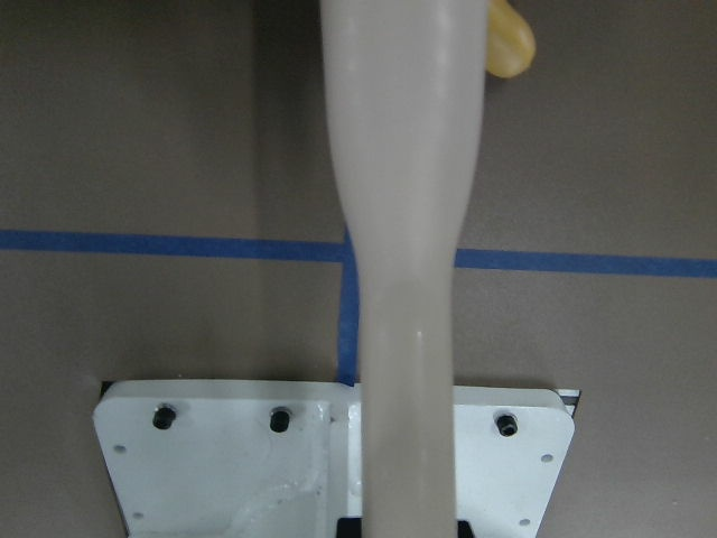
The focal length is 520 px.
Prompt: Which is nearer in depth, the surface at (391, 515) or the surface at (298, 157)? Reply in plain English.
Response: The surface at (391, 515), I think.

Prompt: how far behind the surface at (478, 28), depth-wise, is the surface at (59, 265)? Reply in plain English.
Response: Something like 12.1cm.

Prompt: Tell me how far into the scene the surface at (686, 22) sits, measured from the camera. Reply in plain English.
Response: It's roughly 19.3cm from the lens.

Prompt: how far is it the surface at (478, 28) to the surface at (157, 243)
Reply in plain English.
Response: roughly 17.2cm

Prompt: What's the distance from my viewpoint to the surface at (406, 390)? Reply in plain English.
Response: Close to 11.4cm.

